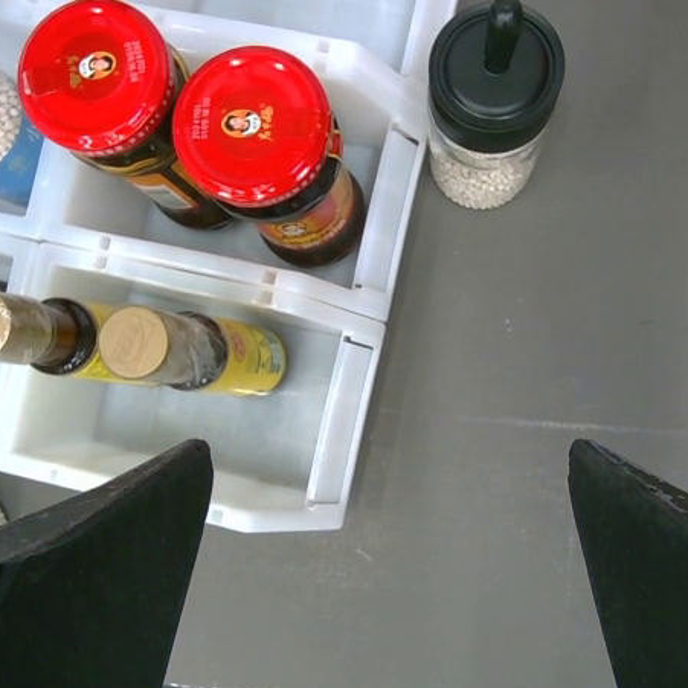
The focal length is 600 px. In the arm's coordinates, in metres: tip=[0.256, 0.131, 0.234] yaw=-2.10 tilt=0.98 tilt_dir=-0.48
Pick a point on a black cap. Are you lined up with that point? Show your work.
Black cap: at (498, 54)
Going straight down, the gripper lands at: (419, 440)
Gap right in the image ≈ 0.037 m
Gap up in the image ≈ 0.163 m
Image right, in the arm's axes = (cos(yaw), sin(yaw)) = (cos(-2.10), sin(-2.10)) = (-0.505, -0.863)
Image up, in the arm's axes = (-sin(yaw), cos(yaw)) = (0.863, -0.505)
Move = gap right · image right + gap up · image up = 0.037 · (-0.505, -0.863) + 0.163 · (0.863, -0.505) = (0.122, -0.114) m
Target = tip + move = (0.256, 0.131) + (0.122, -0.114) = (0.378, 0.017) m
Distance to move = √(0.122² + (-0.114)²) = 0.167 m
Lined up (within 0.02 m)? 0.167 ≥ 0.02, so no
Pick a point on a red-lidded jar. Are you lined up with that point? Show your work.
Red-lidded jar: at (101, 77)
Going straight down, the gripper lands at: (419, 440)
Gap right in the image ≈ -0.127 m
Gap up in the image ≈ 0.150 m
Image right, in the arm's axes = (cos(yaw), sin(yaw)) = (cos(-2.10), sin(-2.10)) = (-0.505, -0.863)
Image up, in the arm's axes = (-sin(yaw), cos(yaw)) = (0.863, -0.505)
Move = gap right · image right + gap up · image up = -0.127 · (-0.505, -0.863) + 0.150 · (0.863, -0.505) = (0.194, 0.034) m
Target = tip + move = (0.256, 0.131) + (0.194, 0.034) = (0.450, 0.165) m
Distance to move = √(0.194² + 0.034²) = 0.197 m
Lined up (within 0.02 m)? 0.197 ≥ 0.02, so no
